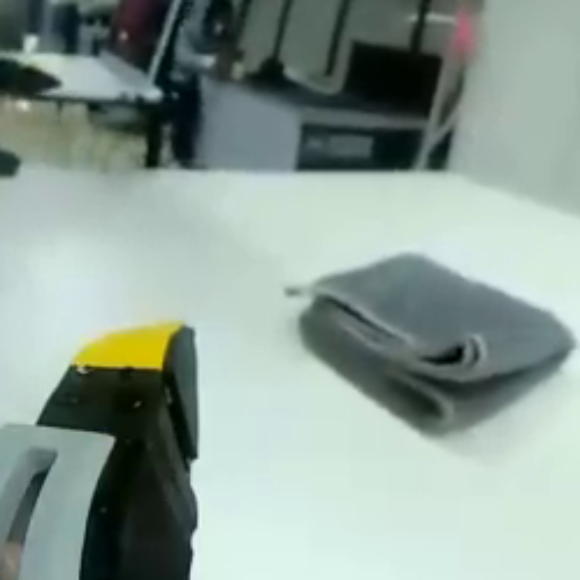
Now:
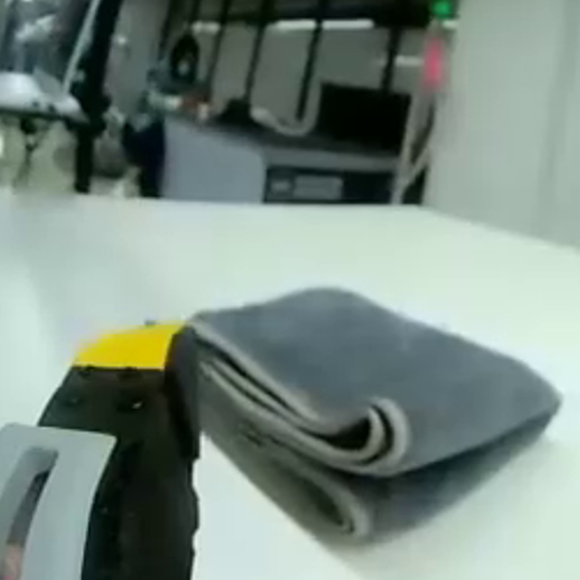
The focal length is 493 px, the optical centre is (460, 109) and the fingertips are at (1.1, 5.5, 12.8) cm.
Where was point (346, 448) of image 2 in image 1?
[445, 364]
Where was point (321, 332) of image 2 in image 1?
[414, 289]
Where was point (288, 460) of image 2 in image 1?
[397, 375]
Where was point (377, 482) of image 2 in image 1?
[459, 388]
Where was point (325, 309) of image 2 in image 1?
[414, 272]
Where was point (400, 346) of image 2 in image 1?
[465, 298]
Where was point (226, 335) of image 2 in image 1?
[346, 292]
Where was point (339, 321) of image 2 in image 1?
[425, 280]
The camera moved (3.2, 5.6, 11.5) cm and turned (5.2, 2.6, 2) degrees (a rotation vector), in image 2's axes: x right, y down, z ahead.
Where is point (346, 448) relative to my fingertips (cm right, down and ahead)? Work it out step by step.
Match in image 1: (445, 364)
Lens distortion: too large to triangulate
Depth by eye ≈ 17.1 cm
Right of the camera ≈ -4.9 cm
Down from the camera ≈ 14.6 cm
From the fingertips = (right, down, depth) - fingertips = (-4.9, 14.6, 17.1) - (1.1, 5.5, 12.8) = (-6.0, 9.1, 4.3) cm
Would the fingertips close on that exact spot? no
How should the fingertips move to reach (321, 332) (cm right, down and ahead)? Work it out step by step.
Match in image 1: (414, 289)
Lens distortion: too large to triangulate
Depth by eye ≈ 28.3 cm
Right of the camera ≈ -8.9 cm
Down from the camera ≈ 14.3 cm
From the fingertips = (right, down, depth) - fingertips = (-8.9, 14.3, 28.3) - (1.1, 5.5, 12.8) = (-10.0, 8.8, 15.5) cm
Would the fingertips close on that exact spot? no
